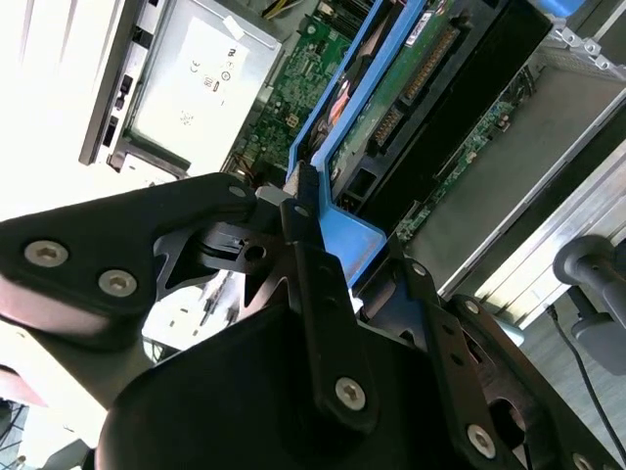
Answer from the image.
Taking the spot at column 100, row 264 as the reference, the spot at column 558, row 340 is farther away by 65.4 inches.
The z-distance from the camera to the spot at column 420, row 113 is 5.0 inches.
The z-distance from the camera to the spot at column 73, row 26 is 10.4 inches.
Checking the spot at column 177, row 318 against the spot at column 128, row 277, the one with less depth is the spot at column 128, row 277.
